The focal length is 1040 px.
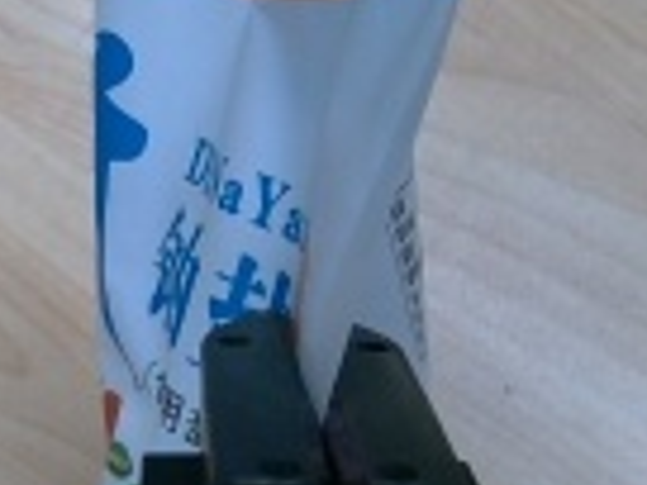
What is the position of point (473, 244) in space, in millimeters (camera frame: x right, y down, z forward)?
(34, 1, 249)

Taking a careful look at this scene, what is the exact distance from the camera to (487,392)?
0.771ft

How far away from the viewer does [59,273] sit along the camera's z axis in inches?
9.41

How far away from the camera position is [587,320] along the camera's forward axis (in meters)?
0.243

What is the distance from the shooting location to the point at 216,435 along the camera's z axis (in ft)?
0.278

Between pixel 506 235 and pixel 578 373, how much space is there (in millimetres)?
36

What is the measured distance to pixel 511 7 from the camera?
0.898 feet

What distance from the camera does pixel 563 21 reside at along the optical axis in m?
0.273

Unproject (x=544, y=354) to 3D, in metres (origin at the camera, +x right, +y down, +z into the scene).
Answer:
(0.049, 0.026, 0.239)

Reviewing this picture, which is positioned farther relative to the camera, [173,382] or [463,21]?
[463,21]

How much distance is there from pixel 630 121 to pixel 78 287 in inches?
5.44

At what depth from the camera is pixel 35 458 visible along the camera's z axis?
0.222 meters

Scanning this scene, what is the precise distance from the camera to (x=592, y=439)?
232 mm

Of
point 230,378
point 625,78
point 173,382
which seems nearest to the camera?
point 230,378

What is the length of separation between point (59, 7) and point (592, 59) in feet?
0.438

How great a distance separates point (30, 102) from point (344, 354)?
16.9 cm

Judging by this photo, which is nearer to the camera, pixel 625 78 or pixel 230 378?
pixel 230 378
